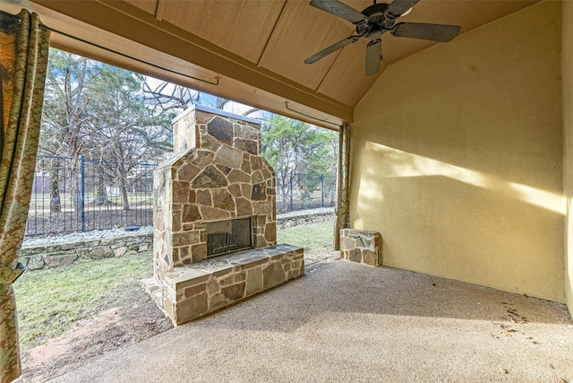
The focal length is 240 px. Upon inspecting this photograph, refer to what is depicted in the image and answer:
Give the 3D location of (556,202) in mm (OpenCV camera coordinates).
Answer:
(3049, 121, 2660)

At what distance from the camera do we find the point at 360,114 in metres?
4.38

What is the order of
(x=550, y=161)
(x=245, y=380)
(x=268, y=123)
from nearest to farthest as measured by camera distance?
(x=245, y=380) → (x=550, y=161) → (x=268, y=123)

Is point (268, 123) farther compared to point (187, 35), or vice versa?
point (268, 123)

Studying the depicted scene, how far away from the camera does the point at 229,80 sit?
9.01 feet

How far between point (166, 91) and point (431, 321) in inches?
319

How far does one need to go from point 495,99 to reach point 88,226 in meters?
6.86

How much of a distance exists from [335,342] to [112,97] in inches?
272

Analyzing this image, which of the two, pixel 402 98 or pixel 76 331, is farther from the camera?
pixel 402 98

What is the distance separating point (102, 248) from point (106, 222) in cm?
98

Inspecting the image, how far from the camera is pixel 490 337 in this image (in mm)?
2059

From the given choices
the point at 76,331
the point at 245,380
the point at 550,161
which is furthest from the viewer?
the point at 550,161

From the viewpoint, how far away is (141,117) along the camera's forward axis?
6184 millimetres

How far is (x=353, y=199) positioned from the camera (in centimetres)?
454

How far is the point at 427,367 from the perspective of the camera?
1.72 meters

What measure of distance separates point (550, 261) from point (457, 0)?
3.18 metres

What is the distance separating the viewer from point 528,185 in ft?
9.22

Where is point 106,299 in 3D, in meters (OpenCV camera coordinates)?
(-2.11, 1.26, 2.76)

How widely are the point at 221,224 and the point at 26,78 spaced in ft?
7.28

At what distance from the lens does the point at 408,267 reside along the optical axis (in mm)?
3754

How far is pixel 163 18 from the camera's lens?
84.2 inches

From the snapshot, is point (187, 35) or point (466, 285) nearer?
point (187, 35)

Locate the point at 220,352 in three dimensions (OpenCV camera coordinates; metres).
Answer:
(-0.53, 1.30, 1.90)
